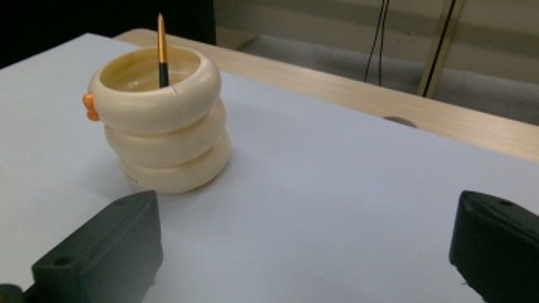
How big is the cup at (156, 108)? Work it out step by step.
Physical size ≈ 12.5 cm
Edge pixels: (142, 50), (177, 191)
Size in pixels = sqrt((177 - 142)^2 + (191 - 50)^2) = 145 px
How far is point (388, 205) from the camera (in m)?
0.277
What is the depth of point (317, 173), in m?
0.308
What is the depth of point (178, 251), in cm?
25.2
